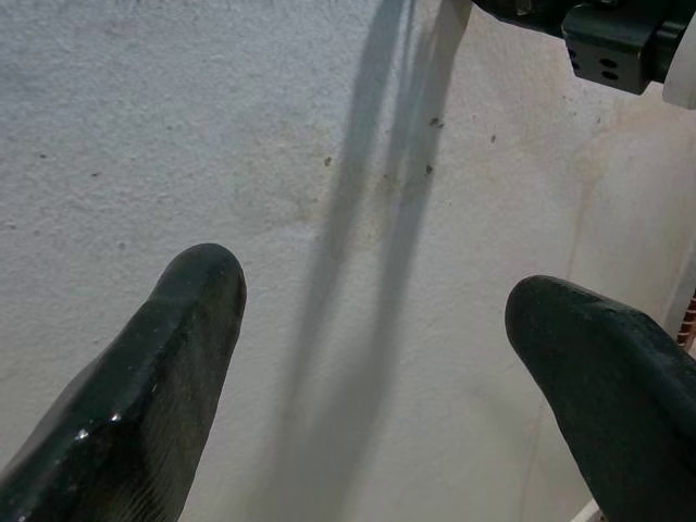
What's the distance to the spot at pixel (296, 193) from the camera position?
0.193m

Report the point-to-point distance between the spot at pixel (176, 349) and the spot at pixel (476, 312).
0.271m

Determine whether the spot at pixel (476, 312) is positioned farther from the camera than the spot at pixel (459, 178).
Yes

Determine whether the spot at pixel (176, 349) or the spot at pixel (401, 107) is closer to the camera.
The spot at pixel (176, 349)

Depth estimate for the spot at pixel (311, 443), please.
0.263m

